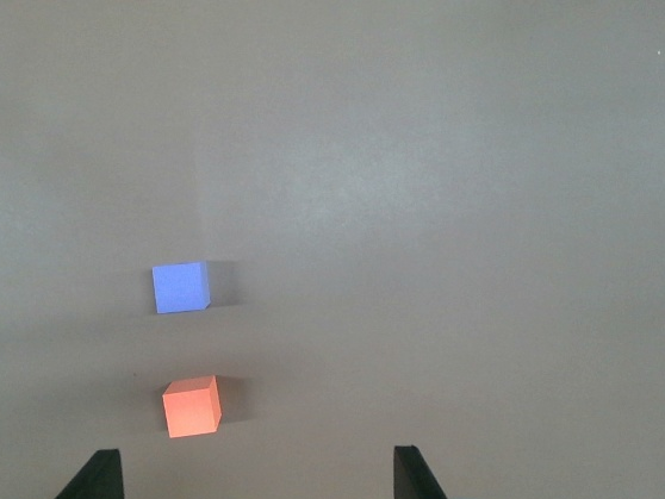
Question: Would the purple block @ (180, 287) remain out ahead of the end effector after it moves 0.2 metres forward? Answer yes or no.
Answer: Yes.

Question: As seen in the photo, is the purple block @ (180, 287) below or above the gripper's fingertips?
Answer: The purple block @ (180, 287) appears above the gripper's fingertips in the photo.

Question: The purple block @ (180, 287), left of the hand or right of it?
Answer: Left, judging by the image.

